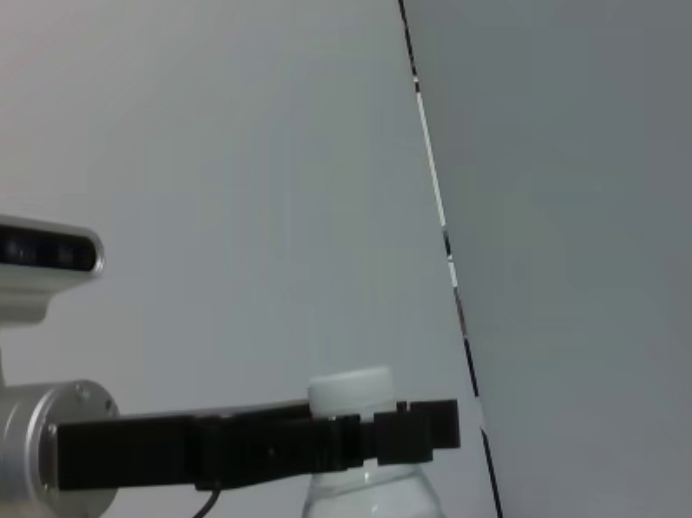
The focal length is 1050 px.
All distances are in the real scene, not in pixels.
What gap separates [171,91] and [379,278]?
23.0 cm

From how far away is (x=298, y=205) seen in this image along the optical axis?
876 millimetres

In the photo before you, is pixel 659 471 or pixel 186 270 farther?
pixel 186 270

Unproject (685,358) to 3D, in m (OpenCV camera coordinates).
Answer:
(0.216, 0.064, 0.658)

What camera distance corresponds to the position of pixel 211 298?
845mm

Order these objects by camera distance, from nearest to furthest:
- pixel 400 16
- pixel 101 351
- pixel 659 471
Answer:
pixel 659 471 < pixel 101 351 < pixel 400 16

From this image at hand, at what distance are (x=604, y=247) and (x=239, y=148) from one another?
1.028ft

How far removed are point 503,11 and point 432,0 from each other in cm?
11.1

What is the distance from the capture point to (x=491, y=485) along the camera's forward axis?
3.014ft

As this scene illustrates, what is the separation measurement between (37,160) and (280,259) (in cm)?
20.0

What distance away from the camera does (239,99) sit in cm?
86.5

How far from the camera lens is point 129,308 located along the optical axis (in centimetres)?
82.3

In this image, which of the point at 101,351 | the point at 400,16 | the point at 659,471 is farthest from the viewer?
the point at 400,16

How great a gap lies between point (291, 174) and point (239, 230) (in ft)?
0.212

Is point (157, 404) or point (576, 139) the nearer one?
point (576, 139)

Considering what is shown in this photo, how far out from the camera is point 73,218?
0.813m

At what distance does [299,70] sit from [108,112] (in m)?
0.161

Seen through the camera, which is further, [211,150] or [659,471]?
[211,150]

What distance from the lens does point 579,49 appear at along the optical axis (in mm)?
703

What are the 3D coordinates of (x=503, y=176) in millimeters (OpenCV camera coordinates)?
(124, -65, 819)

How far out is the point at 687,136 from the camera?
0.621m

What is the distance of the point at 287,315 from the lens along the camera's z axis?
86.7 centimetres

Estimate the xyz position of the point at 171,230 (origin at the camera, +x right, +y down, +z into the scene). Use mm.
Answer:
(-136, -23, 838)
